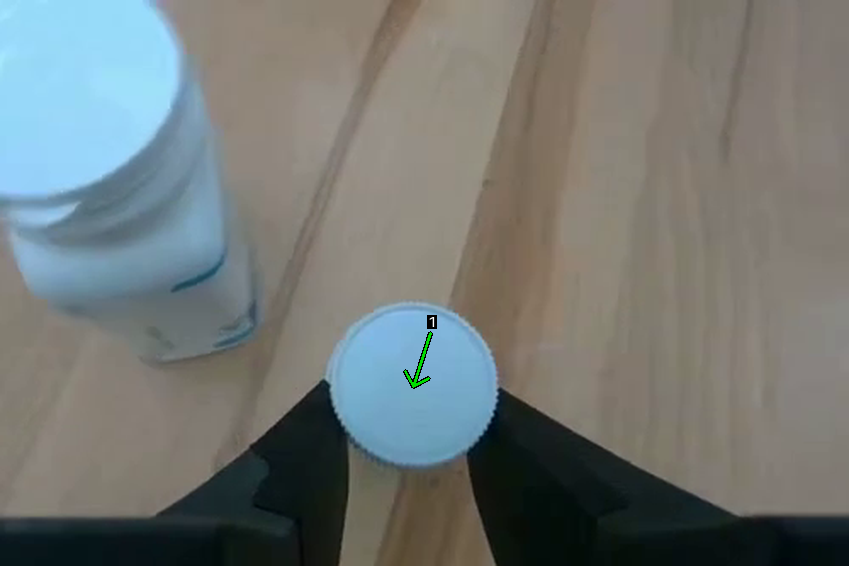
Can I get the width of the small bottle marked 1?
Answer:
2.6 centimeters
